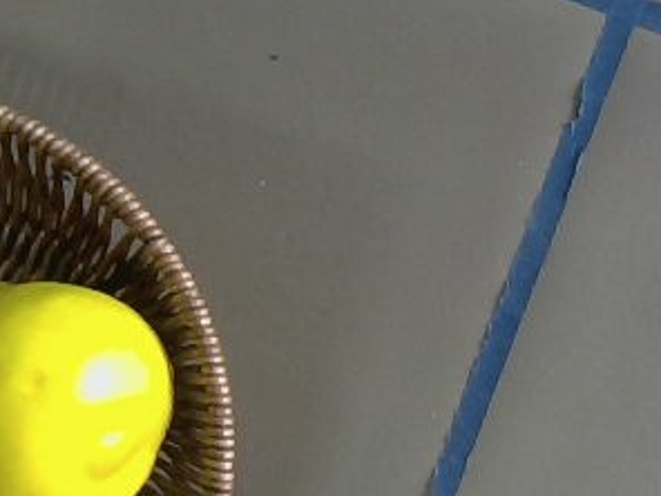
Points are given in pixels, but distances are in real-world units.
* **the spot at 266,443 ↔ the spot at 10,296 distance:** 10cm.
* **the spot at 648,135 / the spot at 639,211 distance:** 3cm.
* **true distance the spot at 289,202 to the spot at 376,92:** 5cm.
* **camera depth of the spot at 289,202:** 37cm.
